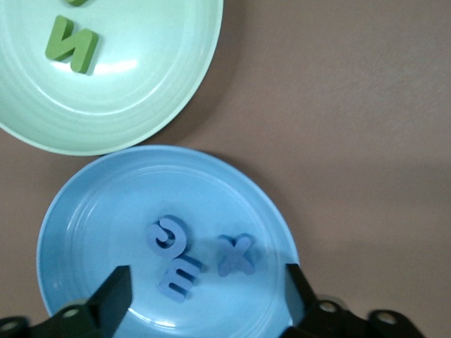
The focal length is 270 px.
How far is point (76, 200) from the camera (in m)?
0.20
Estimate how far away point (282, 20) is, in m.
0.19
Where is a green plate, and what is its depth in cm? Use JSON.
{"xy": [153, 51], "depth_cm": 19.8}
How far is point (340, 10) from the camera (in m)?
0.18
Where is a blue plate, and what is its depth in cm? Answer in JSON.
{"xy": [99, 218], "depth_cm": 21.6}
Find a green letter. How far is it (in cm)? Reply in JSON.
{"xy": [63, 45], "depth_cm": 20.1}
